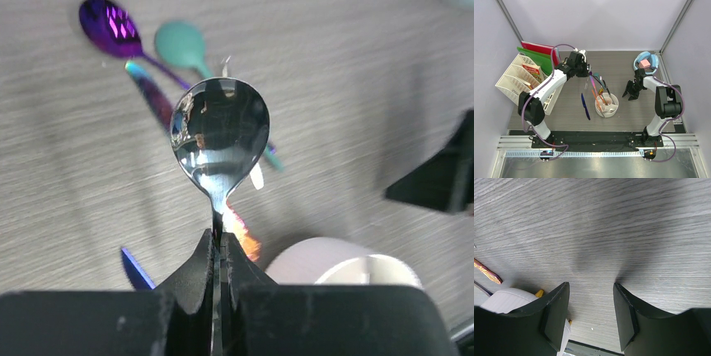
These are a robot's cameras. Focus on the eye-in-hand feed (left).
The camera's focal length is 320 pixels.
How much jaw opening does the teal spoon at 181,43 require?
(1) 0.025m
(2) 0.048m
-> 2
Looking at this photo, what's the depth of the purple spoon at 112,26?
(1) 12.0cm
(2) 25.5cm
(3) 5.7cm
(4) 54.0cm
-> 2
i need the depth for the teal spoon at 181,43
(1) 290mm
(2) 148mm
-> 1
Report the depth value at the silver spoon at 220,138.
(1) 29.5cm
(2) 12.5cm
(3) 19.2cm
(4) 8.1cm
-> 2
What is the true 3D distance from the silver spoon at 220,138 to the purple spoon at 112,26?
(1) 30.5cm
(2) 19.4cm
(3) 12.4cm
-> 2
